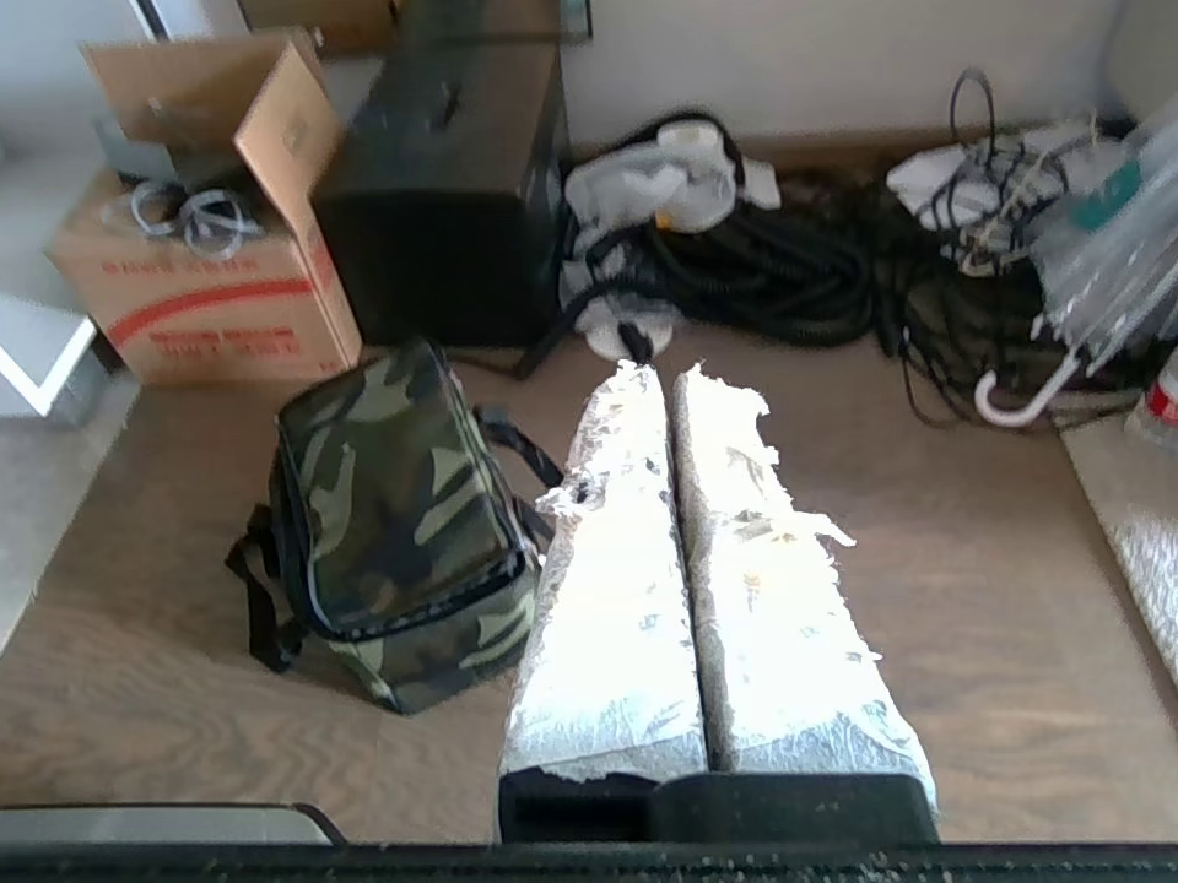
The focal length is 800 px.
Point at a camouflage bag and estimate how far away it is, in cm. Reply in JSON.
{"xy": [393, 521], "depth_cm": 71.8}
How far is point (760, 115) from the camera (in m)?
1.232
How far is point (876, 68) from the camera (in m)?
1.169
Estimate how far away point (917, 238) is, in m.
1.101
